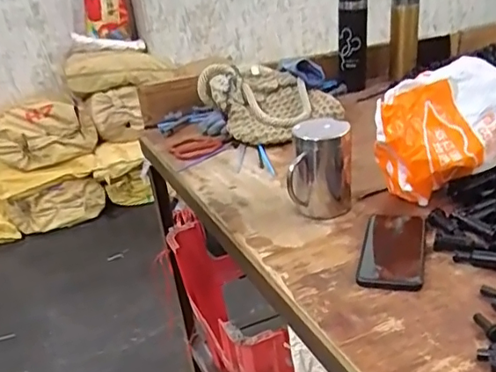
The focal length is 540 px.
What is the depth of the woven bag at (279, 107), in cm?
104.0
